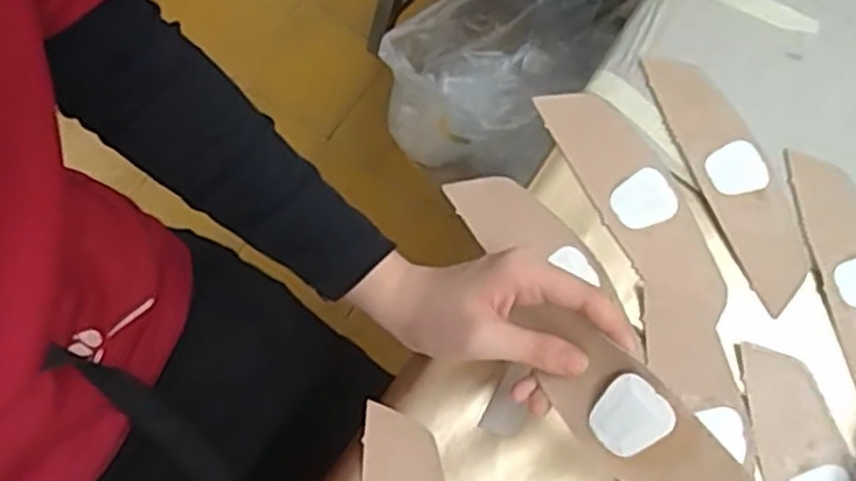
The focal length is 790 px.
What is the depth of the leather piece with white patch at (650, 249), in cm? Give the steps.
Edge pixels: (574, 93), (711, 393)
Real size ≈ 20.3 cm
Apparent size = √((711 − 574)² + (393 − 93)²) = 330 px
Distance = focal length × real size ÷ apparent size = 790 × 20.3 ÷ 330 = 48.6 cm
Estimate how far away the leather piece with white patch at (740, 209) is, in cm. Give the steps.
Edge pixels: (648, 57), (780, 314)
Real size ≈ 18.2 cm
Apparent size = √((780 − 648)² + (314 − 57)²) = 289 px
Distance = focal length × real size ÷ apparent size = 790 × 18.2 ÷ 289 = 49.8 cm
